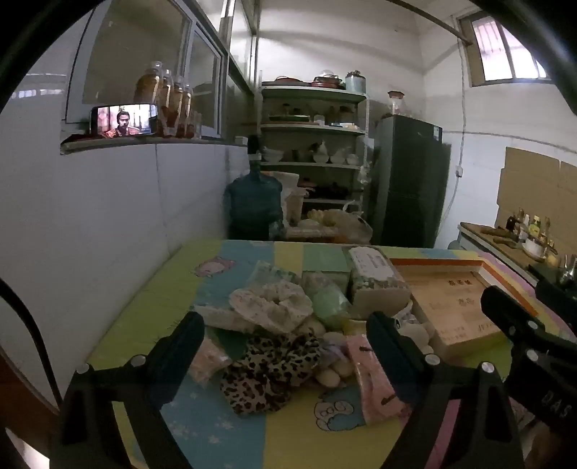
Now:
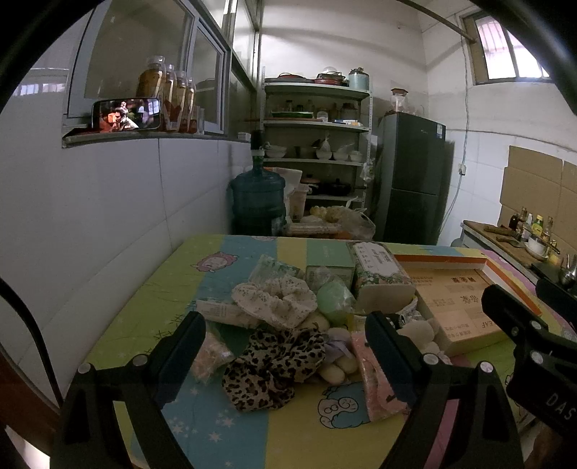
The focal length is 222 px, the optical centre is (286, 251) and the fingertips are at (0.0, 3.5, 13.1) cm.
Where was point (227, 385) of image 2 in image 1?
[224, 389]
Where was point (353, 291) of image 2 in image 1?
[348, 296]
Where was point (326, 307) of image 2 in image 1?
[322, 312]
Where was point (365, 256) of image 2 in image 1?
[361, 260]
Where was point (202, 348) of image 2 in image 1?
[201, 351]
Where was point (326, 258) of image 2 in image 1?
[322, 262]
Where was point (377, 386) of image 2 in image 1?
[372, 390]
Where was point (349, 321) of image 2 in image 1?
[345, 326]
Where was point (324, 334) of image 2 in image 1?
[320, 338]
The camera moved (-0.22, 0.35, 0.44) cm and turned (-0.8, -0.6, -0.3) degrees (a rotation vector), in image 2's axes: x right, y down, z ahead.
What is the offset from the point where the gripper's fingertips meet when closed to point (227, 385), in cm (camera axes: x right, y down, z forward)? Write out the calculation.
Same point in image 1: (224, 389)
Lens distortion: too large to triangulate
Depth ≈ 17.8 cm
Right of the camera ≈ -5.7 cm
Down from the camera ≈ 12.7 cm
Offset = (right, down, depth) − fingertips = (-5.7, 12.7, 17.8) − (0.0, 3.5, 13.1) = (-5.7, 9.2, 4.7) cm
Between the fingers? no
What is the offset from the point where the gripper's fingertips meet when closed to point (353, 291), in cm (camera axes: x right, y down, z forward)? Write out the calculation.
Same point in image 1: (348, 296)
Lens distortion: small
Without the rotation = (348, 296) rotated by (0.8, 0.6, 0.3) degrees = (350, 293)
Parallax in x = 350 − 353 = -3 px, too small to triangulate
Depth ≈ 29.6 cm
Right of the camera ≈ 9.4 cm
Down from the camera ≈ 5.5 cm
Offset = (right, down, depth) − fingertips = (9.4, 5.5, 29.6) − (0.0, 3.5, 13.1) = (9.4, 2.0, 16.5) cm
Between the fingers? no
